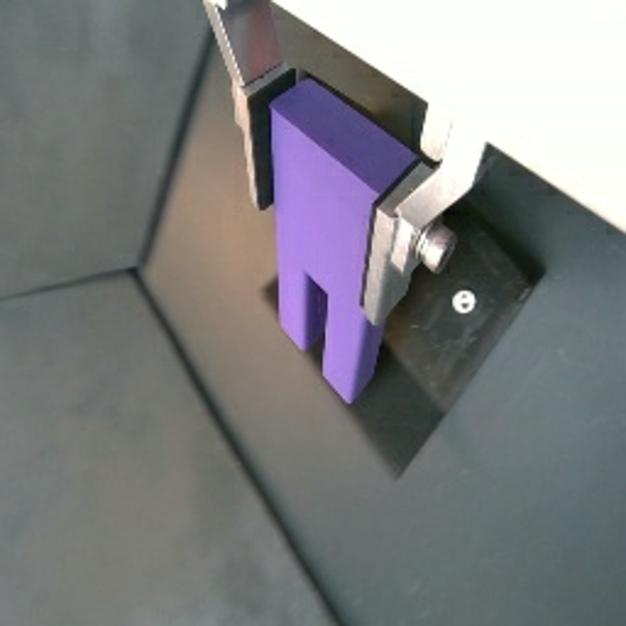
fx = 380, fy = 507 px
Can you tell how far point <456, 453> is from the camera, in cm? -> 22.3 cm.
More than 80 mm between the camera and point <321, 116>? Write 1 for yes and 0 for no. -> 1
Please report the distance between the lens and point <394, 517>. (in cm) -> 24.9 cm.
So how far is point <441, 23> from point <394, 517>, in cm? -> 23.2 cm.
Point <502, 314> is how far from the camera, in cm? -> 19.5 cm.
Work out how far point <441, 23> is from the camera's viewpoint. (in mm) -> 67 mm.
